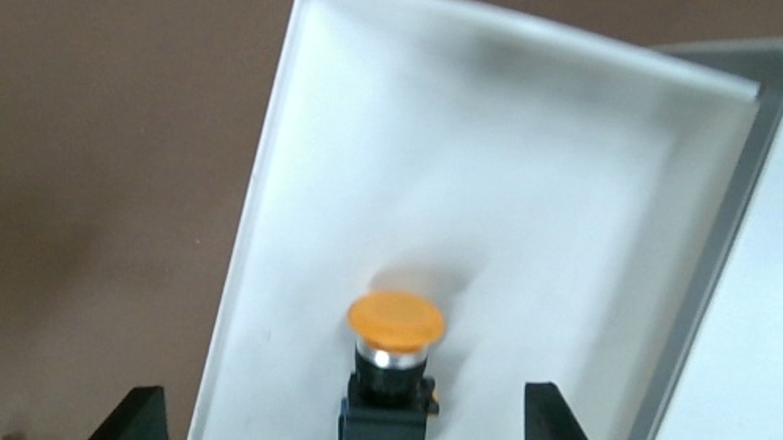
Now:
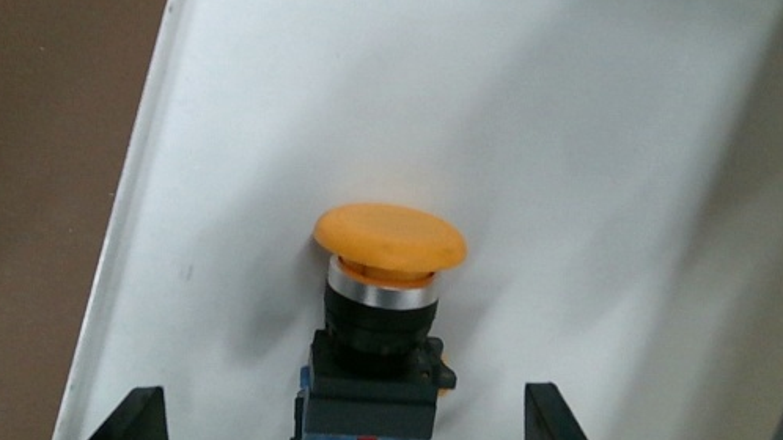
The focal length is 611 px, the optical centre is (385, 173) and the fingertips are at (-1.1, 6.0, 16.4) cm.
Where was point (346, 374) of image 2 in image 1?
[369, 404]
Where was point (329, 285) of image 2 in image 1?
[357, 350]
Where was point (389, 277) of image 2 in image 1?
[393, 347]
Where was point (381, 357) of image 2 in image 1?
[390, 396]
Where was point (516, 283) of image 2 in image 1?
[486, 338]
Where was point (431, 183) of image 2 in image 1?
[423, 278]
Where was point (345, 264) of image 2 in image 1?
[365, 339]
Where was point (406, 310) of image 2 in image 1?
[405, 366]
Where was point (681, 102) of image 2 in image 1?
[598, 218]
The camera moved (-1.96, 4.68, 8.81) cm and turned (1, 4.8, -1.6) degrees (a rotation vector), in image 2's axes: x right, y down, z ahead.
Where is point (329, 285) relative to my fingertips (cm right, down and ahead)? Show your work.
Match in image 1: (357, 350)
Lens distortion: small
With the camera's turn undone = (357, 350) rotated by (-1, -4.8, 1.6) degrees = (300, 361)
Parallax in y = 361 - 285 = 76 px
Pixels from centre = 361 - 173 = 188 px
Depth = (focal length × move down - pixels from centre × move ahead) / parallax = (611 × 4.68 - 188 × 8.81) / 76 = (2859.48 - 1656.28) / 76 = 1203.2 / 76 = 15.8 cm
Right of the camera = (x - centre x) × depth / focal length = (329 - 385) × 15.8 / 611 = -1.4 cm
Down from the camera = (y - centre y) × depth / focal length = (285 - 173) × 15.8 / 611 = 2.9 cm
Offset = (right, down, depth) - fingertips = (-1.4, 2.9, 15.8) - (-1.1, 6.0, 16.4) = (-0.3, -3.1, -0.6) cm
Between the fingers? no
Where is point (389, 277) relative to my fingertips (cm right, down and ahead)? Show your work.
Match in image 1: (393, 347)
Lens distortion: small
With the camera's turn undone = (393, 347) rotated by (-1, -4.8, 1.6) degrees = (337, 359)
Parallax in y = 359 - 277 = 82 px
Pixels from centre = 359 - 173 = 186 px
Depth = (focal length × move down - pixels from centre × move ahead) / parallax = (611 × 4.68 - 186 × 8.81) / 82 = (2859.48 - 1638.66) / 82 = 1220.82 / 82 = 14.9 cm
Right of the camera = (x - centre x) × depth / focal length = (389 - 385) × 14.9 / 611 = 0.1 cm
Down from the camera = (y - centre y) × depth / focal length = (277 - 173) × 14.9 / 611 = 2.5 cm
Offset = (right, down, depth) - fingertips = (0.1, 2.5, 14.9) - (-1.1, 6.0, 16.4) = (1.2, -3.5, -1.5) cm
Between the fingers? no
